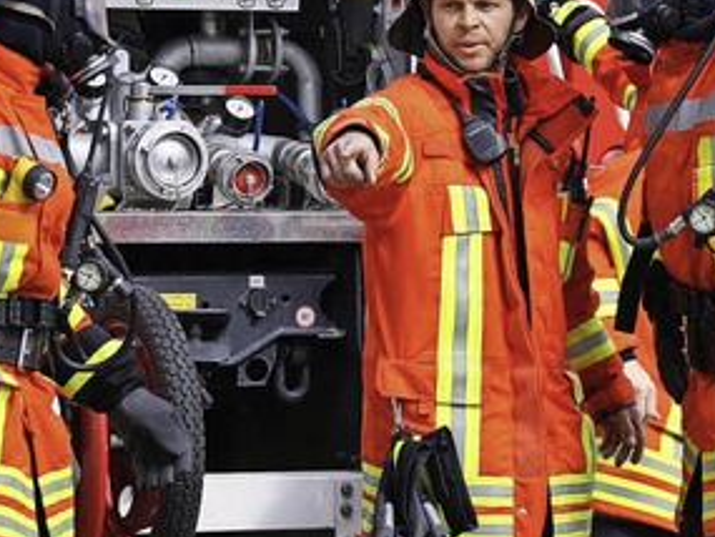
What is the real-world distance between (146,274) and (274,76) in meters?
1.05

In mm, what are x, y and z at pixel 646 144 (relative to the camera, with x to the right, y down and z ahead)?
(560, -241, 6123)

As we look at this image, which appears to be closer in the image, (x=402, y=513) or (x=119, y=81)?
(x=402, y=513)

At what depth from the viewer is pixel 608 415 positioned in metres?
6.42

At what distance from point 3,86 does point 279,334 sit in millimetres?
1973

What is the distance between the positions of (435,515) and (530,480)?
8.9 inches

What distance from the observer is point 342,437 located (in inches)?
313

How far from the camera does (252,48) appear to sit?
8.62 m

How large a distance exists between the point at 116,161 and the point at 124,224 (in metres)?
0.31

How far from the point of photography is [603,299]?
7.32m

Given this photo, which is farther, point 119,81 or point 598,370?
point 119,81

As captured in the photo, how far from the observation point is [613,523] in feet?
23.3

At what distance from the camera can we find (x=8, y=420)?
19.1ft

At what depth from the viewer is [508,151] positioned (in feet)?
20.1

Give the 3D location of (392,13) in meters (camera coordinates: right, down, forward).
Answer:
(0.09, -0.67, 8.28)

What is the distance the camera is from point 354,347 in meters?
7.88

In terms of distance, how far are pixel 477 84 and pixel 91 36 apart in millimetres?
768

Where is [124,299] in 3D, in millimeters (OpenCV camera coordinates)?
(-487, 65, 6553)

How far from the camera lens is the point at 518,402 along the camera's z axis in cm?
608

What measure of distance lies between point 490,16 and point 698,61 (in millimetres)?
442
